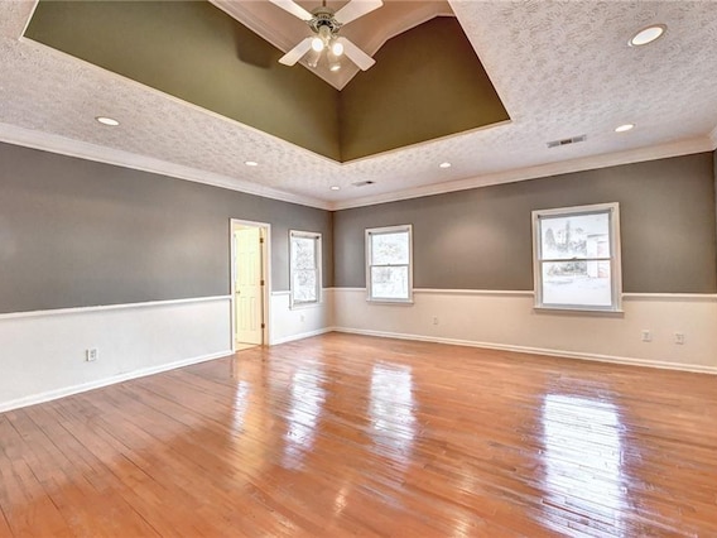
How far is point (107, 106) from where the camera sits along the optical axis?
121 inches

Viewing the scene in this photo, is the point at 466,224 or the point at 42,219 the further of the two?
the point at 466,224

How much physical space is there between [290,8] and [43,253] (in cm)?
346

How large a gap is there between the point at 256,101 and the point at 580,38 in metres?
2.94

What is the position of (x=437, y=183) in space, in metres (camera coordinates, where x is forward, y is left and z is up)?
(5.68, -1.37, 1.47)

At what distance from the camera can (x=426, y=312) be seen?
5.92 meters

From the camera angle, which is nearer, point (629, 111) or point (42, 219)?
point (629, 111)

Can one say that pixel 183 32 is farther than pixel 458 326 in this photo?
No

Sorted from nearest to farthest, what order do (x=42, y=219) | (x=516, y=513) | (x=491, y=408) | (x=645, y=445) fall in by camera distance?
(x=516, y=513), (x=645, y=445), (x=491, y=408), (x=42, y=219)

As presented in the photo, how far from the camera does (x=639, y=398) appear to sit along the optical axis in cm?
307

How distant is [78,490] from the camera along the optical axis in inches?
81.4

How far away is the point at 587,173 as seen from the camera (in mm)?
4400

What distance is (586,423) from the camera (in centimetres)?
262

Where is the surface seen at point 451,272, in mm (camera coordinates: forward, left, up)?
(5611, -1596, -51)

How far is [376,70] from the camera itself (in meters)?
4.39

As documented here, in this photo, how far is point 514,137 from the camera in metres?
3.67

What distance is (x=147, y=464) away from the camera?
7.61 feet

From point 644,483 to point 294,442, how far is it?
7.35ft

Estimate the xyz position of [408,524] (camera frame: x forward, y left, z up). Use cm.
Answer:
(165, -25, -127)

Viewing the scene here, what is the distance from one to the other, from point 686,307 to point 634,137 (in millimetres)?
2136

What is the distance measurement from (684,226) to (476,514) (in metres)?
4.32

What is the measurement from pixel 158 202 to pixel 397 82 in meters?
3.48

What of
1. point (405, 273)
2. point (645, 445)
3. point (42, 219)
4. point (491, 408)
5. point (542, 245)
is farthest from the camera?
point (405, 273)
